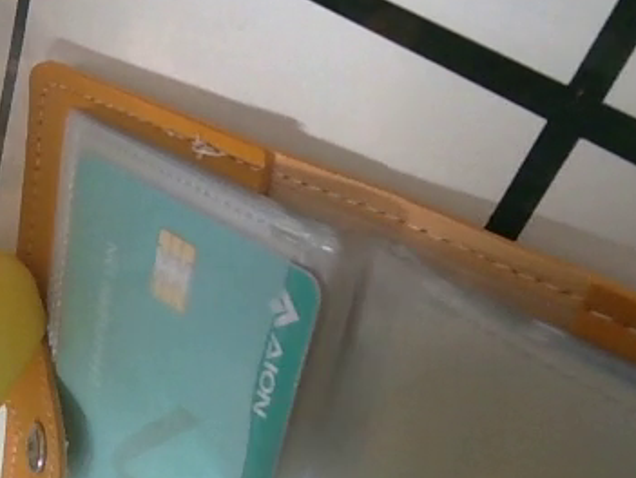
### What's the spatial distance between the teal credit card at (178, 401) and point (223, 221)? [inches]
1.2 inches

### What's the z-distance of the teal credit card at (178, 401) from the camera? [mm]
107 millimeters

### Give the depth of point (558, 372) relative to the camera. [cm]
7.8 centimeters

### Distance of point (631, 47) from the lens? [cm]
7.7 centimeters

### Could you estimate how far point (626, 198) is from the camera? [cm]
7.9 centimeters

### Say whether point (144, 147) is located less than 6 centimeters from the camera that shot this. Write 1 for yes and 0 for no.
0

